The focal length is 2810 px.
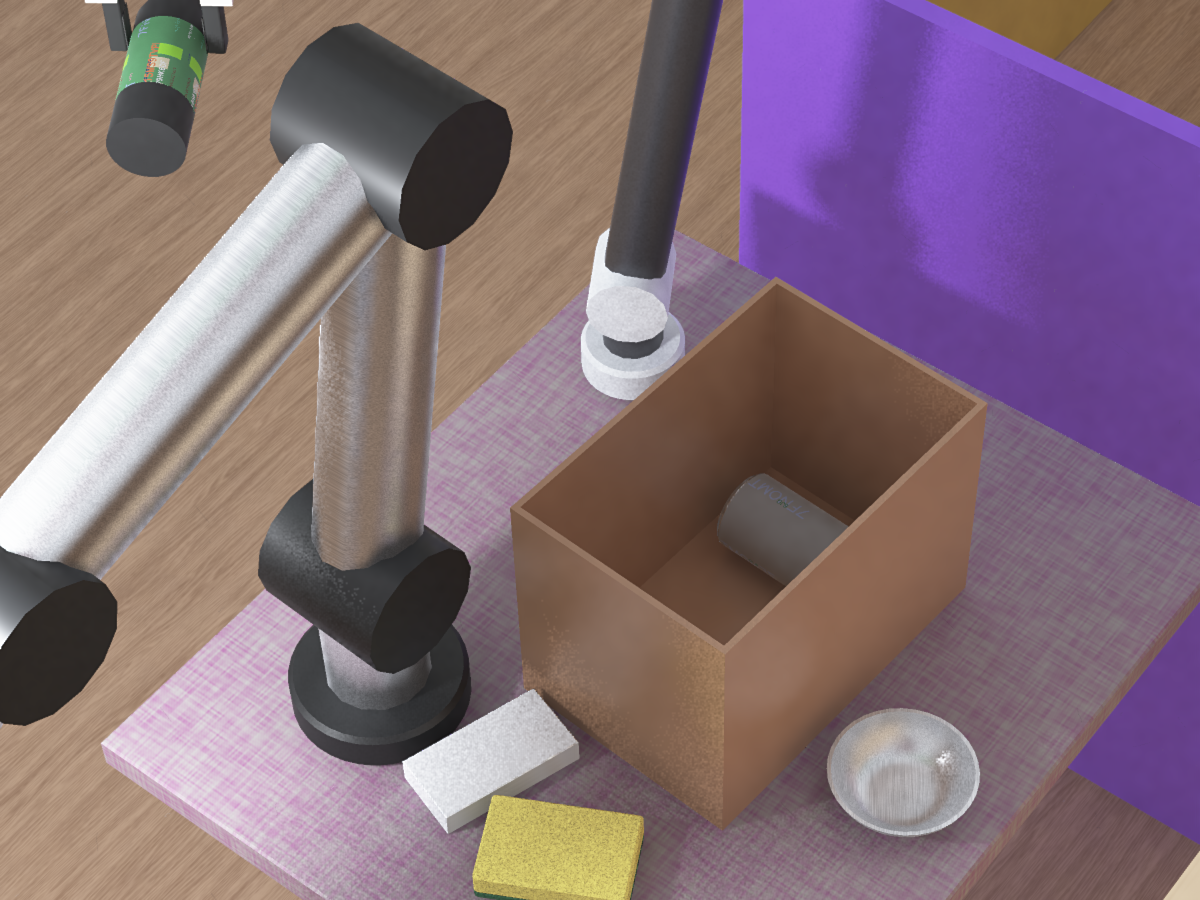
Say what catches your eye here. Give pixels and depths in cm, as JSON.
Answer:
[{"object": "bowl", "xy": [903, 772], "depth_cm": 210.9}]

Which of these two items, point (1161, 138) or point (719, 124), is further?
point (719, 124)

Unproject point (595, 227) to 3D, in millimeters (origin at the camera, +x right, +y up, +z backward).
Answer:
(-5, 272, -3435)

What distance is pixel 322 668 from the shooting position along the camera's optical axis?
214.7 centimetres

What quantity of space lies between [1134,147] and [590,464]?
55.1cm

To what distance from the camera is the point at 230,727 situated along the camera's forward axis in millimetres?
2156

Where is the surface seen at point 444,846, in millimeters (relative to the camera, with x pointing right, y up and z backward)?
(-115, -294, -2081)

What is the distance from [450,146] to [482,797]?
55.4cm

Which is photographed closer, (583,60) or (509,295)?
(509,295)

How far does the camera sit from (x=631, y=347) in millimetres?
2337

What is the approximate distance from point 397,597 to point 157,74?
44.4 cm

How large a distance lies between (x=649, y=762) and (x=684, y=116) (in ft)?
1.606

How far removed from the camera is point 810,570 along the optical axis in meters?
1.962

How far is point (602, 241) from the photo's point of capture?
231.8cm

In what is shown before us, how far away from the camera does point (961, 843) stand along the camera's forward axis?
2072mm

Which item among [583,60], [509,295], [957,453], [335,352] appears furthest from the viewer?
[583,60]

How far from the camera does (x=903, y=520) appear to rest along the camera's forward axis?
2.048 meters

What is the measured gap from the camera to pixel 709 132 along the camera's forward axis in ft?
11.613
